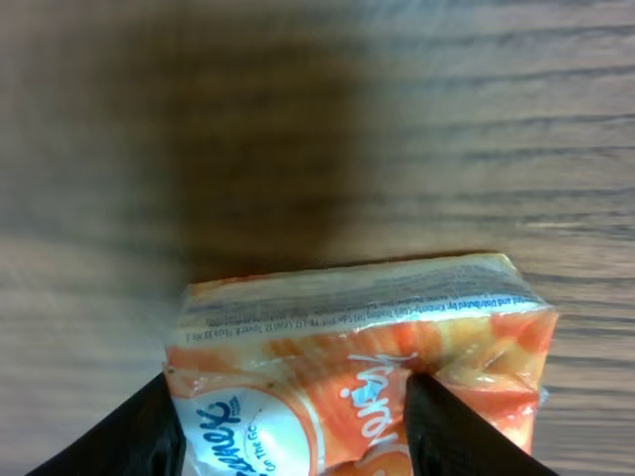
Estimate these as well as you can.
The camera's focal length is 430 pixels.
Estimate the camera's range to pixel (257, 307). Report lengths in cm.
Depth: 8.9 centimetres.
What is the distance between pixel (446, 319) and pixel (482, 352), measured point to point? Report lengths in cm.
Roughly 1.1 centimetres in a straight line.
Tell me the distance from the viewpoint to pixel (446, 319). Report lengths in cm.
That's 8.5 centimetres.
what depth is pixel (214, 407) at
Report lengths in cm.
It's 8.2 centimetres away.
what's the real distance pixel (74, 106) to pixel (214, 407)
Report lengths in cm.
I'd say 6.6 centimetres.
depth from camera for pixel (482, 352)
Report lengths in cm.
8.8 centimetres from the camera.
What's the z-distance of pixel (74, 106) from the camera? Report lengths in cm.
Depth: 8.4 centimetres.
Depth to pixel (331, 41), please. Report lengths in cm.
About 8.3 centimetres from the camera.
